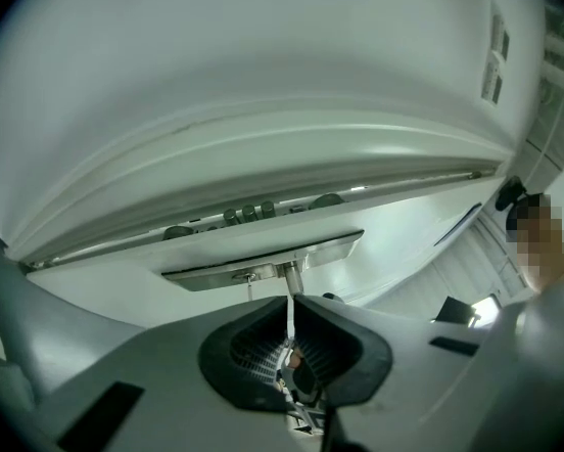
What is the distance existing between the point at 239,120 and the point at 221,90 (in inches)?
1.24

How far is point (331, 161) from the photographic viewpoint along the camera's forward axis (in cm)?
16.4

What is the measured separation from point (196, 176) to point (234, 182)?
40 millimetres

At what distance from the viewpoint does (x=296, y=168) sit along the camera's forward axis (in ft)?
0.538

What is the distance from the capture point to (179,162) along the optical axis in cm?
12.9

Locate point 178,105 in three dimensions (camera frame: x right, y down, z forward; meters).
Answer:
(-0.092, -0.103, 0.099)

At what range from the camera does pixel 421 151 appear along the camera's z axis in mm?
169

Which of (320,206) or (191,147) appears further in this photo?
(320,206)

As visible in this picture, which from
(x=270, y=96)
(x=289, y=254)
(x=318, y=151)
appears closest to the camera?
(x=270, y=96)

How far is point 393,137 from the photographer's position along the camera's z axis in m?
0.148

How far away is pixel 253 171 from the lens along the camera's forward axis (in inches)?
6.19

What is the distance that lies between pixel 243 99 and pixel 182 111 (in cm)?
5.5

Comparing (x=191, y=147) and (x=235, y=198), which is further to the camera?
(x=235, y=198)

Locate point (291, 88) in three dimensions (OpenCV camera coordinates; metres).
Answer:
(0.007, -0.123, 0.109)

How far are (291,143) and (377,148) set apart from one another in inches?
4.35

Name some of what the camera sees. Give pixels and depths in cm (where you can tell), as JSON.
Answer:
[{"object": "latch", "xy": [268, 208], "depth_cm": 18.0}, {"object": "plate", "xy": [264, 262]}]

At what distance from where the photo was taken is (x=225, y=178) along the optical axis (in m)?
0.156

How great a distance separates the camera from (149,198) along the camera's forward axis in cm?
14.8
